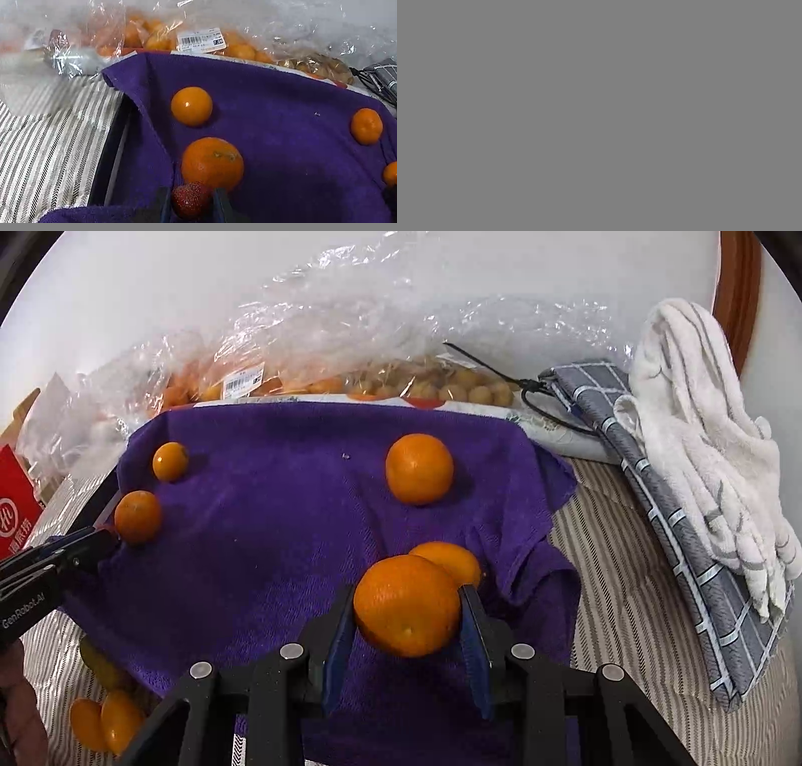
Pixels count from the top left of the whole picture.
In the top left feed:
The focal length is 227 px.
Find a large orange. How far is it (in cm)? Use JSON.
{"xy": [212, 164], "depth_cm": 13.5}
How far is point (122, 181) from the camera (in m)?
0.143
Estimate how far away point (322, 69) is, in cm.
28.9
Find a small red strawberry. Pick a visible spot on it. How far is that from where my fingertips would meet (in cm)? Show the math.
Where the fingertips would meet: pixel (190, 195), depth ≈ 13.1 cm
Small red strawberry: pixel (190, 201), depth ≈ 11.4 cm
Ahead = object depth − fingertip depth = 11.4 − 13.1 = -1.7 cm
Right of the fingertips ≈ 0.0 cm
Down from the fingertips ≈ -0.2 cm
Distance = √(ahead² + right² + down²) = √((-1.7)² + 0.0² + (-0.2)²) = 1.7 cm
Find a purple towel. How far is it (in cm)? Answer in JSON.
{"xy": [286, 175], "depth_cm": 17.0}
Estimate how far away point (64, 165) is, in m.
0.157
